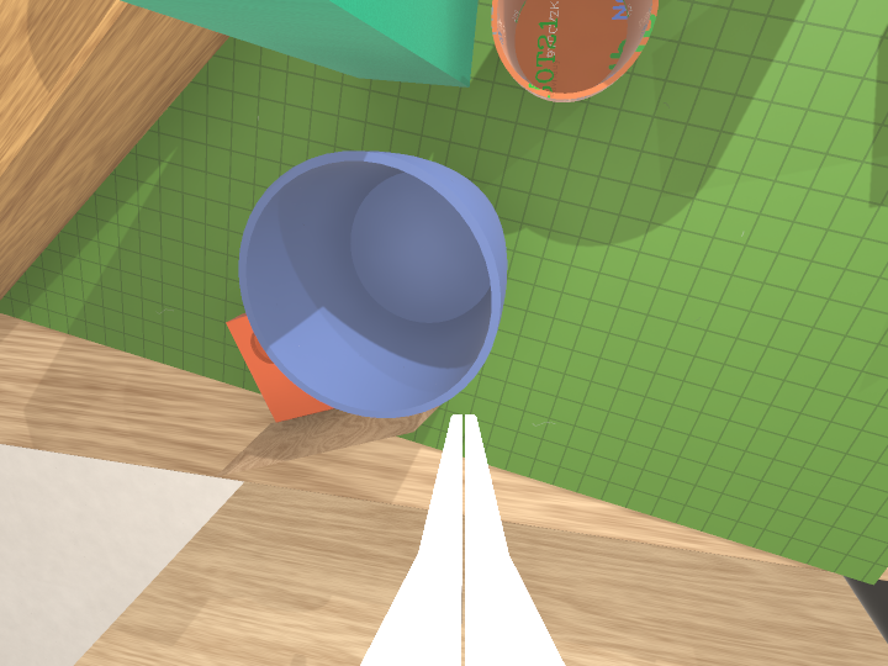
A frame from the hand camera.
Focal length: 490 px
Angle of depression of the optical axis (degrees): 66
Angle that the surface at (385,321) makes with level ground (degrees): 82
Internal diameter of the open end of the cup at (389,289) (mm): 83
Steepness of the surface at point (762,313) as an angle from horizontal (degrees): 0
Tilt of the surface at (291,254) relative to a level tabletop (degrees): 86
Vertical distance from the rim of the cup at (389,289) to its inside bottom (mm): 76
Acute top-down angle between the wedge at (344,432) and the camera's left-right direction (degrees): 21
